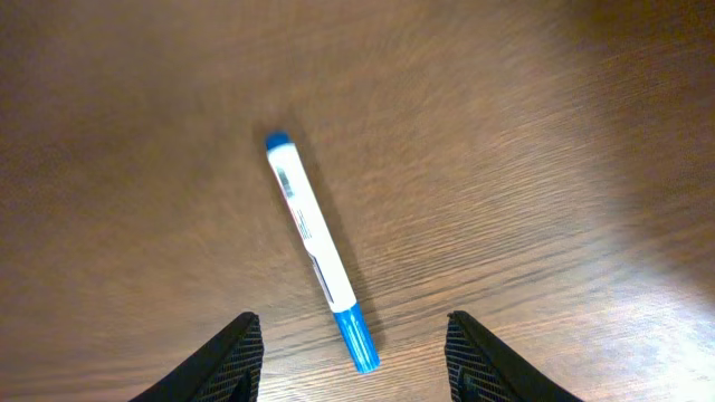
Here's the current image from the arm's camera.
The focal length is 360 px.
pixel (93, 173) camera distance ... 218 millimetres
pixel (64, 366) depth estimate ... 237 millimetres
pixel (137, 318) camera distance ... 227 millimetres
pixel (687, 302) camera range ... 191 millimetres
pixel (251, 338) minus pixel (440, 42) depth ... -102 millimetres
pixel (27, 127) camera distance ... 220 millimetres
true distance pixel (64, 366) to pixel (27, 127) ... 155 millimetres
